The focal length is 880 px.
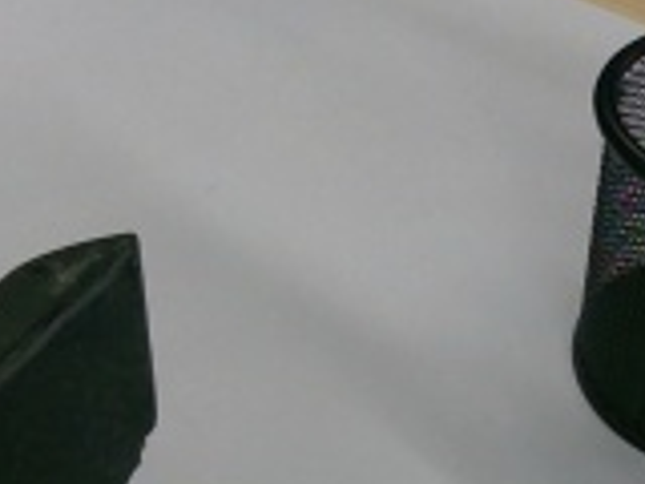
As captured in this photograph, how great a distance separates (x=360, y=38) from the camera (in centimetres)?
43.4

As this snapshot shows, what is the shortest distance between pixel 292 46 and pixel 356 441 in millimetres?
233

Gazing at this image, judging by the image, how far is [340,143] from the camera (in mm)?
370

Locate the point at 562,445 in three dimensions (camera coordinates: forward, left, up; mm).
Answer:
(249, -70, -59)

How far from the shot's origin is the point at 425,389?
0.270 m

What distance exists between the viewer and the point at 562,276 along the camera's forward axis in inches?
11.77

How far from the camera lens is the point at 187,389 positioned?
280 millimetres

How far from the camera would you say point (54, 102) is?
0.410 metres

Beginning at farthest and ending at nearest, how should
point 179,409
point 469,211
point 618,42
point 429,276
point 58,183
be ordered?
point 618,42
point 58,183
point 469,211
point 429,276
point 179,409

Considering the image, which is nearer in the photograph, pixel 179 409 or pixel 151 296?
pixel 179 409

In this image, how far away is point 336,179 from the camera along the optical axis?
1.154ft

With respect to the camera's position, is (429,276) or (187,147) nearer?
(429,276)

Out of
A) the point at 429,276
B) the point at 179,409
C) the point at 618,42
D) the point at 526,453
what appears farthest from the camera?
the point at 618,42

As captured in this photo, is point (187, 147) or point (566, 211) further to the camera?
point (187, 147)

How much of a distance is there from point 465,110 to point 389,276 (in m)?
0.107

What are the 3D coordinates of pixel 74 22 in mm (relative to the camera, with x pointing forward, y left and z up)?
(464, 123, 112)

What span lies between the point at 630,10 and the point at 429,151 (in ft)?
0.629

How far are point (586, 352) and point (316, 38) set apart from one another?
240 mm

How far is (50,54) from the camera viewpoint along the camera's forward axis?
44.3 cm

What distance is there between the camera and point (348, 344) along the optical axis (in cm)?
28.7

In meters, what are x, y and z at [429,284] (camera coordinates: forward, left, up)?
(0.304, -0.038, -0.015)

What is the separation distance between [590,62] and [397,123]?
103 millimetres

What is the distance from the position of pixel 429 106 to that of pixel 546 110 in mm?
51
